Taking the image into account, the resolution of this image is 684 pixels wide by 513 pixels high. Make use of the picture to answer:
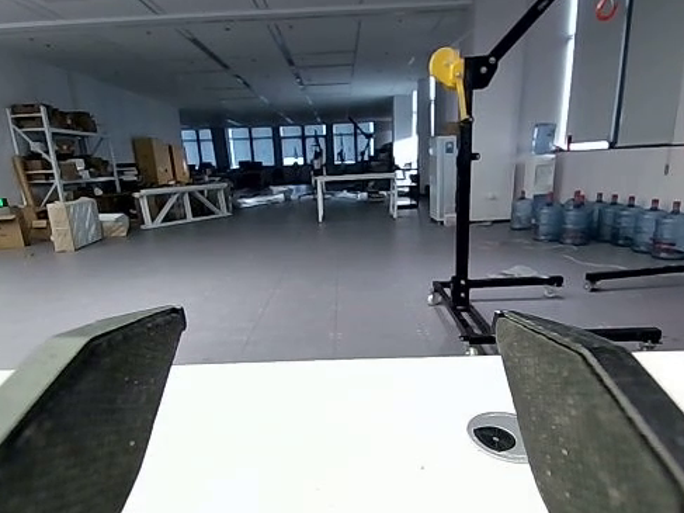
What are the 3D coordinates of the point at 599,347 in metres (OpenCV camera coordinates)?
(0.040, 0.014, 0.065)

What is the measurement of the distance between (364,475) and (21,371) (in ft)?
0.85

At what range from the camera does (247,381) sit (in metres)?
0.41

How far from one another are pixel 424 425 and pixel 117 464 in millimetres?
293

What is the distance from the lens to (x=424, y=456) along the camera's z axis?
11.44 inches

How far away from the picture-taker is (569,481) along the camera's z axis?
65 millimetres

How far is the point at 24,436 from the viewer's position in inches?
2.03

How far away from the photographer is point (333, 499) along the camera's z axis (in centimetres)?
25.7

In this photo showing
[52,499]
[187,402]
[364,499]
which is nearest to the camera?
[52,499]

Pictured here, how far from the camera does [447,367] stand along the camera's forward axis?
0.41 m

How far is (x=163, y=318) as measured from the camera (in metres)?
0.09

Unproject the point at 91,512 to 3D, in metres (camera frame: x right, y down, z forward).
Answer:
(-0.037, 0.038, 0.062)

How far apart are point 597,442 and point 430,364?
0.38 m

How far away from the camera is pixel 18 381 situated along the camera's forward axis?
0.06m

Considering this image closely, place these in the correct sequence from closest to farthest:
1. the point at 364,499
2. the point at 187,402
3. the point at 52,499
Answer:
the point at 52,499 < the point at 364,499 < the point at 187,402

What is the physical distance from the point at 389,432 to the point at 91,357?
0.958 ft

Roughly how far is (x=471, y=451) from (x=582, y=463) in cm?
26.0

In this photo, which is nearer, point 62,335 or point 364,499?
point 62,335

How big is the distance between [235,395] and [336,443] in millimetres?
120

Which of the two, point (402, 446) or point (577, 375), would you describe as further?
point (402, 446)

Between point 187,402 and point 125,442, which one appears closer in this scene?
point 125,442

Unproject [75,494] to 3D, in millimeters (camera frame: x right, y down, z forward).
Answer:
(-38, 34, 59)

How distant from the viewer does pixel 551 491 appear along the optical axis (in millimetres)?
70
